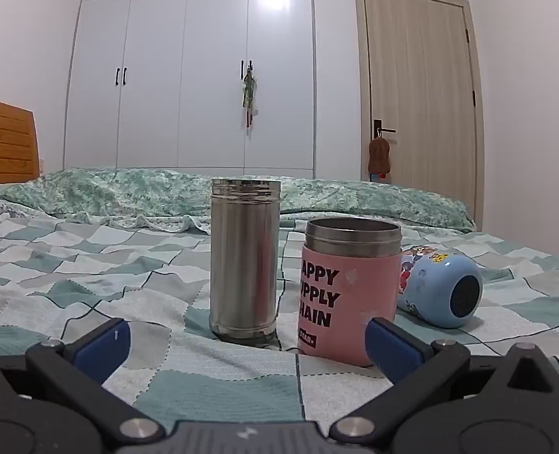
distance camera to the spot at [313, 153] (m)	2.39
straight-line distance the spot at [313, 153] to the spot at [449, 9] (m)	1.65
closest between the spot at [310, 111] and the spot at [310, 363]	spot at [310, 363]
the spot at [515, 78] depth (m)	1.97
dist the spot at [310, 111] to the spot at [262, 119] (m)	0.32
